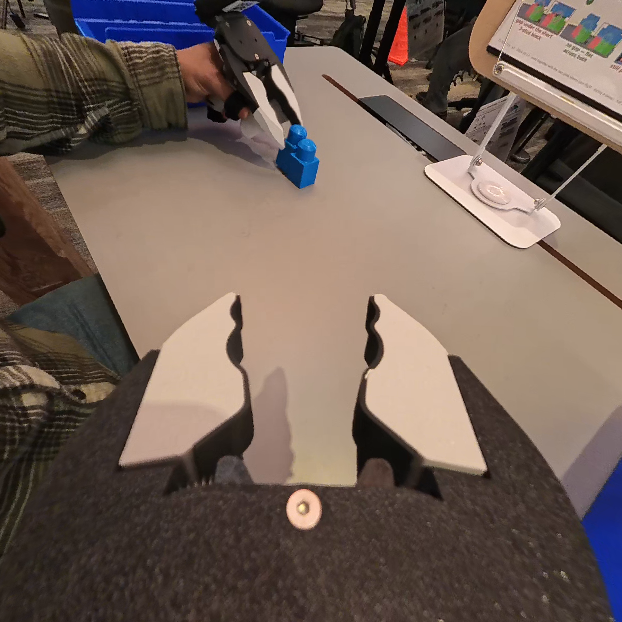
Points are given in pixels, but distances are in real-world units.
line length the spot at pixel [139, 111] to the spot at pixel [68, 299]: 11.6 inches.
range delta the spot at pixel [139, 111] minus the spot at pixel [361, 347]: 3.2 inches.
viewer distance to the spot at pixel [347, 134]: 21.4 inches.
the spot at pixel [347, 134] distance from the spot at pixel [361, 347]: 17.7 inches.
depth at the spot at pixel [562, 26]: 13.8 inches.
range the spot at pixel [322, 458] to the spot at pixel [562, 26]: 22.4 inches.
